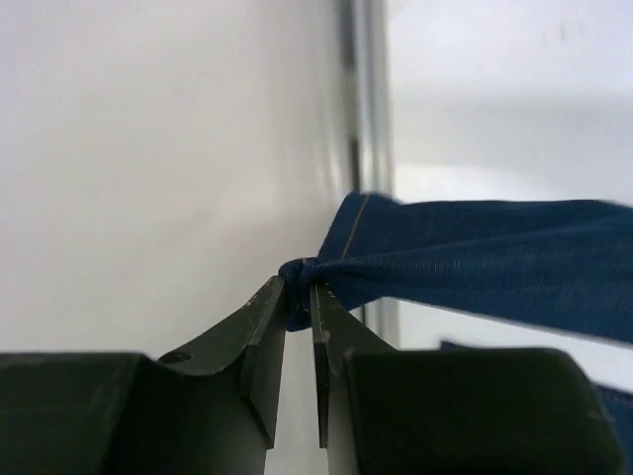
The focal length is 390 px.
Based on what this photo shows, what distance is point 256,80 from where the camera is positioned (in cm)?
35.5

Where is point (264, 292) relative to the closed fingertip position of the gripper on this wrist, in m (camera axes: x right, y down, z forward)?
(-0.009, -0.001, -0.027)

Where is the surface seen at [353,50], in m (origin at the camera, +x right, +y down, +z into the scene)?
(0.043, -0.188, 0.375)

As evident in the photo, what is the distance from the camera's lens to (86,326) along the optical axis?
0.396m

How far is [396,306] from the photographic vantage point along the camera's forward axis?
1.194 ft

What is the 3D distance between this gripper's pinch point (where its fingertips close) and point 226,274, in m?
0.251

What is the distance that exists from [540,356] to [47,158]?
439mm

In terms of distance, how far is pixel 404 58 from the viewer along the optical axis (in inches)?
12.94

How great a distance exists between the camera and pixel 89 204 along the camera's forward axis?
0.374 meters

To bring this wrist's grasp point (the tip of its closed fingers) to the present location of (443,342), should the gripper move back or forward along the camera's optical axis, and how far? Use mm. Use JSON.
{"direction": "forward", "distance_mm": 189}

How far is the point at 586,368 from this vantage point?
0.928 ft

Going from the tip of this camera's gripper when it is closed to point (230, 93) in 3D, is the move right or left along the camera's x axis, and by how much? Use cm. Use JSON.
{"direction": "left", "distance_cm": 6.8}

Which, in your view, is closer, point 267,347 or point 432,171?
point 267,347

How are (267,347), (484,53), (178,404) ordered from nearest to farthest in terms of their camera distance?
1. (178,404)
2. (267,347)
3. (484,53)

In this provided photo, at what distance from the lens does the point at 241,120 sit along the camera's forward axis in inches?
14.26

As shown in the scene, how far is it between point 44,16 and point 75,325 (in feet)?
0.967

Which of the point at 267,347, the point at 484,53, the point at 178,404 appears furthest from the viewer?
the point at 484,53

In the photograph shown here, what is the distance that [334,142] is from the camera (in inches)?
15.05

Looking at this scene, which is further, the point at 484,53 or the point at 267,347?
the point at 484,53

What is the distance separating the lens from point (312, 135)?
372 mm

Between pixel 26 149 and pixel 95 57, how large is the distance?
0.110m

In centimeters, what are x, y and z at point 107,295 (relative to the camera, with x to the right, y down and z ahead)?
(-20.6, 5.3, 39.0)

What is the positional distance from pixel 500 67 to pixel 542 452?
0.327 meters

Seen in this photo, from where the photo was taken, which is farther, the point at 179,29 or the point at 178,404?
the point at 179,29

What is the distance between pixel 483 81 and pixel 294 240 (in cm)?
21.3

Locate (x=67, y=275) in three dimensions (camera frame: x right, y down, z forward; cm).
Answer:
(-24.3, 3.3, 38.4)

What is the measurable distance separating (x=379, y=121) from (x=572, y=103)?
15.0 cm
